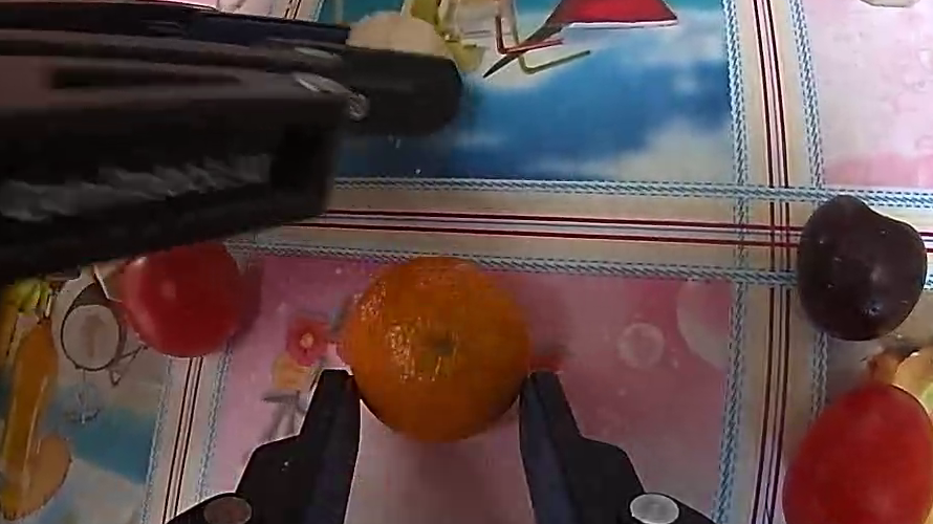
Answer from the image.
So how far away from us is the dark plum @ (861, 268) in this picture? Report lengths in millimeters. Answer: about 103 mm
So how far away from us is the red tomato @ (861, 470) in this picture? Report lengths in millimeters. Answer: about 89 mm
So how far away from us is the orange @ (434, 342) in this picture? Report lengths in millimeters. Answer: about 117 mm
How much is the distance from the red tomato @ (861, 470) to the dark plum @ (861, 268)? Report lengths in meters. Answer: about 0.038 m
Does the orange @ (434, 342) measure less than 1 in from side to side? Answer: no
